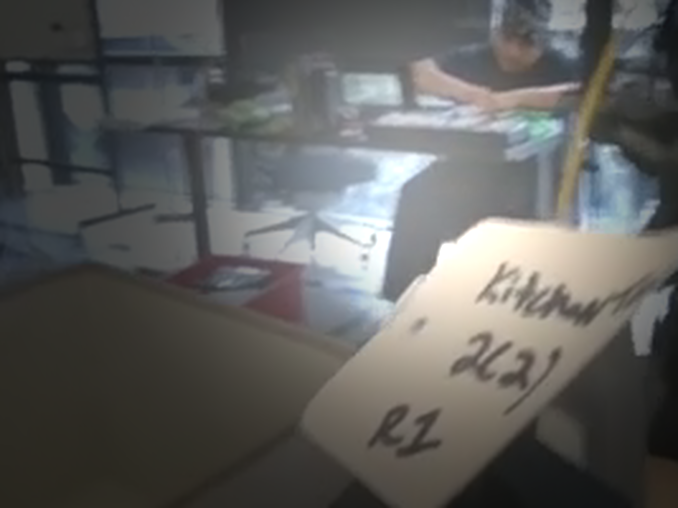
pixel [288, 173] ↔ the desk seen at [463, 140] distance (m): 1.7
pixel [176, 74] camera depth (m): 4.2
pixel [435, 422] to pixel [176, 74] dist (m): 4.3
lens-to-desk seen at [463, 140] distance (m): 2.3
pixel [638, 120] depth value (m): 0.5
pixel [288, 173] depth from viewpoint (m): 3.9
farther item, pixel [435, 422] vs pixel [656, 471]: pixel [656, 471]
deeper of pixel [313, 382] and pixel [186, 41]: pixel [186, 41]
